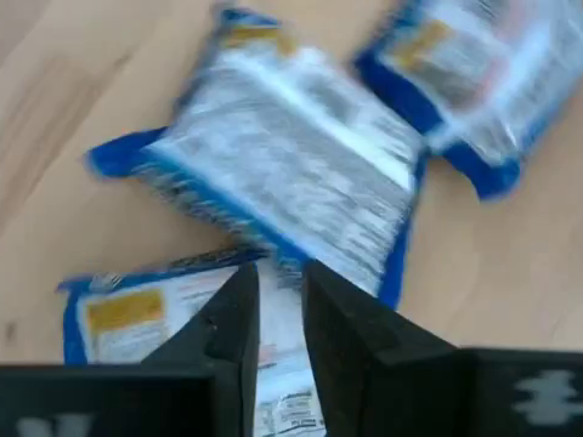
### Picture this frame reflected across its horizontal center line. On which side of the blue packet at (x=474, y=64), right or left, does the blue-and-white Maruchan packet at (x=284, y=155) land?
left

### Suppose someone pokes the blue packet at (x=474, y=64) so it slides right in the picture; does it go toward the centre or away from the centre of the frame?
away from the centre

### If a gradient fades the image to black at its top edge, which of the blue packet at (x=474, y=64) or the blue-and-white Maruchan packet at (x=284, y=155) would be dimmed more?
the blue packet

